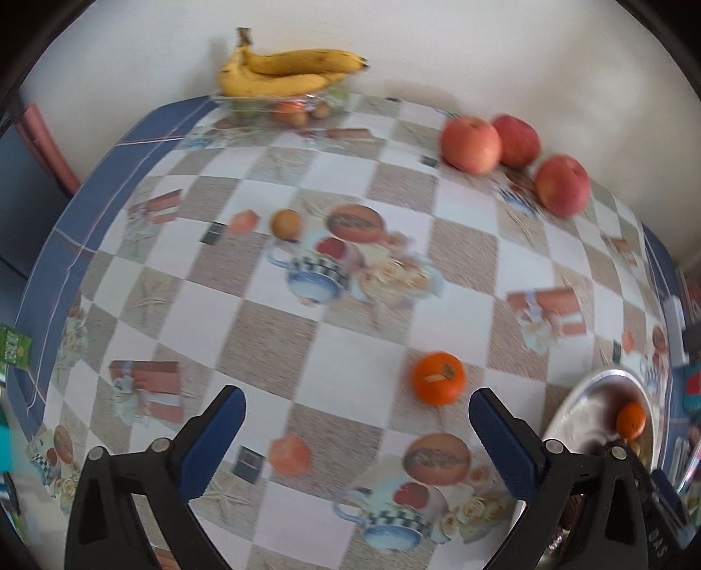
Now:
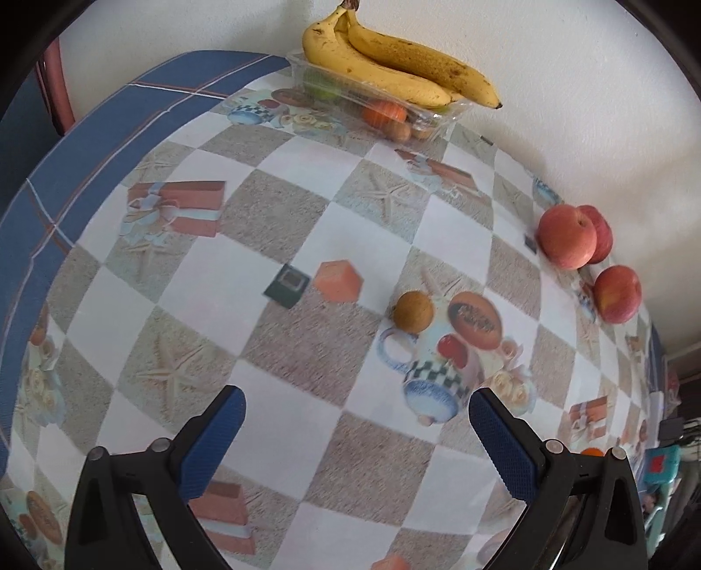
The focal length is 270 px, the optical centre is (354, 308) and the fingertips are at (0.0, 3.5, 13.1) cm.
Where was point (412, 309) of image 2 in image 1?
[282, 223]
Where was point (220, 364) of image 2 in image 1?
[174, 286]
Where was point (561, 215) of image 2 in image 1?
[452, 127]
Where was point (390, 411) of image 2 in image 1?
[276, 296]
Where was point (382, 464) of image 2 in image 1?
[270, 338]
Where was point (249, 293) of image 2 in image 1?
[191, 243]
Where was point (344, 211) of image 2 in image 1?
[249, 182]
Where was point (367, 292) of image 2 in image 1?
[262, 223]
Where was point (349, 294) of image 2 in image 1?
[250, 227]
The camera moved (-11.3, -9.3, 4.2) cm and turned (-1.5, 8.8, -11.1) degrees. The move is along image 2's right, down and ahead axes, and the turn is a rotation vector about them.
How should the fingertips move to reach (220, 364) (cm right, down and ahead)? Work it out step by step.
Same point in image 1: (174, 286)
Lens distortion: too large to triangulate
Estimated depth ≈ 14.0 cm
Right of the camera ≈ -7.8 cm
Down from the camera ≈ 3.2 cm
From the fingertips = (right, down, depth) − fingertips = (-7.8, 3.2, 14.0) − (0.0, 3.5, 13.1) = (-7.8, -0.3, 0.9) cm
If I closed now, would that point be between the fingertips? no
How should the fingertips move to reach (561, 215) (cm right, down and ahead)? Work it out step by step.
Same point in image 1: (452, 127)
Lens distortion: too large to triangulate
Estimated depth ≈ 21.1 cm
Right of the camera ≈ 22.0 cm
Down from the camera ≈ -9.9 cm
From the fingertips = (right, down, depth) − fingertips = (22.0, -9.9, 21.1) − (0.0, 3.5, 13.1) = (22.0, -13.4, 8.0) cm
If I closed now, would that point be between the fingertips? no
